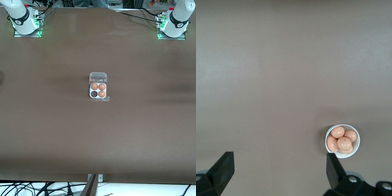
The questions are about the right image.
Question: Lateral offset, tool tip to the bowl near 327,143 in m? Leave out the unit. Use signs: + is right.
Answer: 0.137

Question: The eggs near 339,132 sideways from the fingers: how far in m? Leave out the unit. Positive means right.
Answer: 0.171

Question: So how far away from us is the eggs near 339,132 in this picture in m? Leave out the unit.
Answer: 0.527

